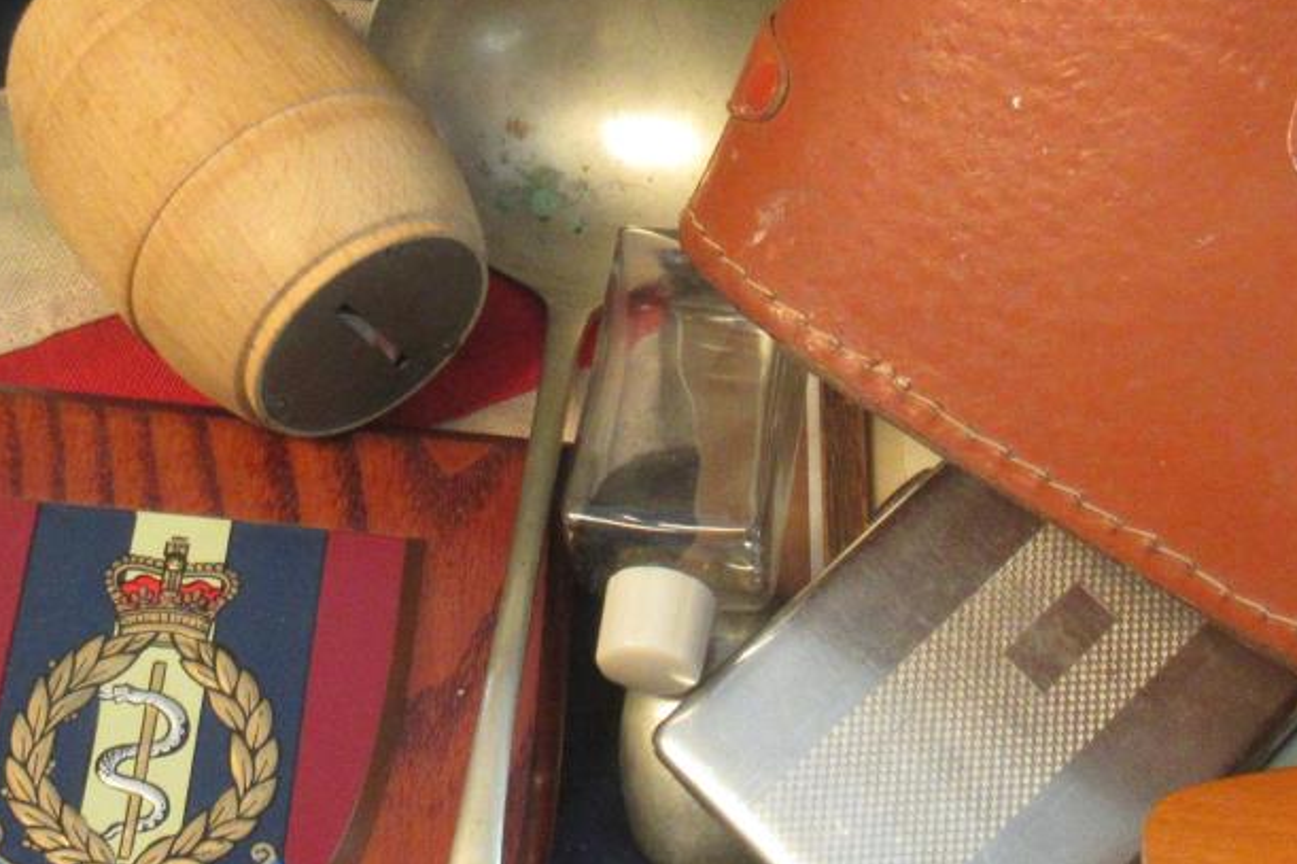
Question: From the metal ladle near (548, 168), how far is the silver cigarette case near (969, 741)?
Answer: 15.3 centimeters.

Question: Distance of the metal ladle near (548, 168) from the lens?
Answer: 60.1 centimeters.

